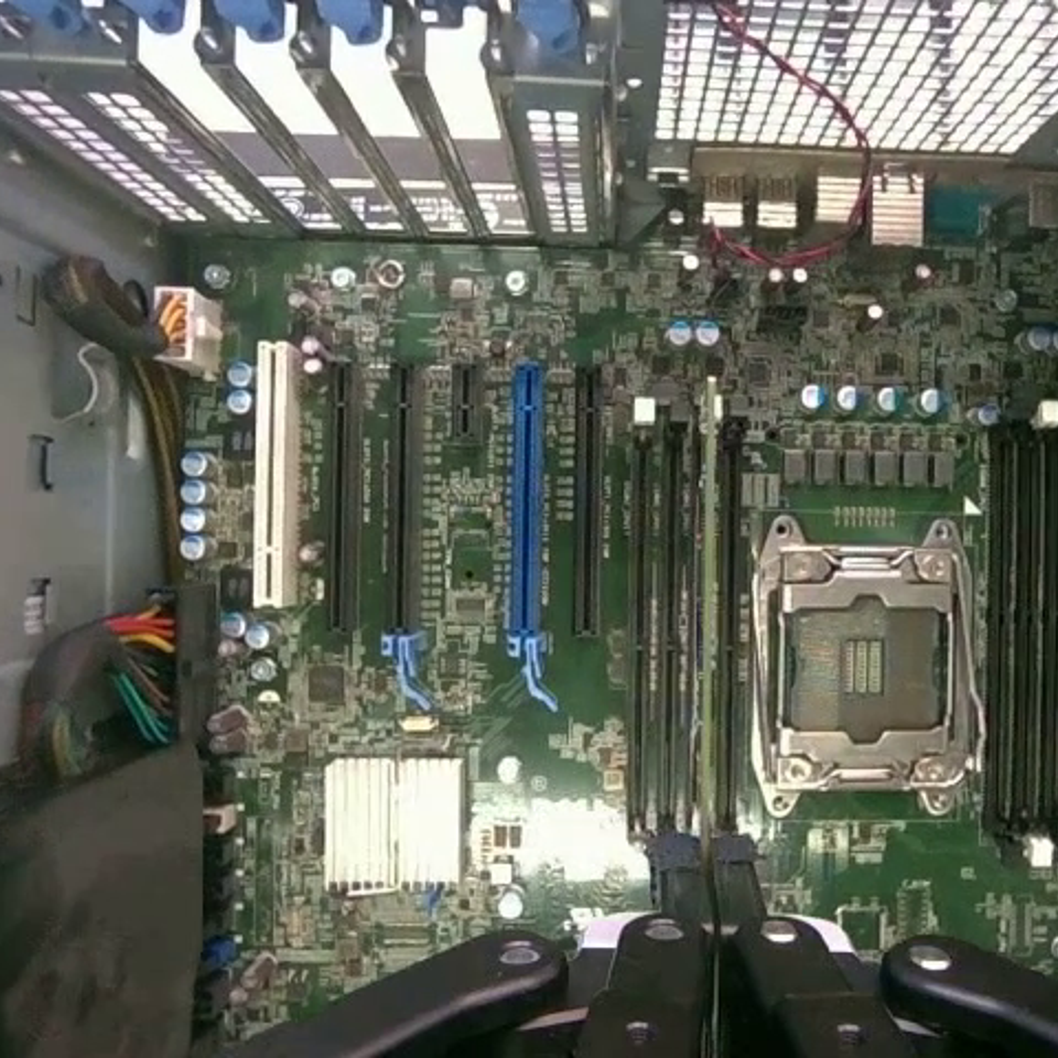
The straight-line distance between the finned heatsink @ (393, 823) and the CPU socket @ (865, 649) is 6.7 inches.
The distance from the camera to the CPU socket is 11.8 inches.
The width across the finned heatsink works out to 1.8 inches.
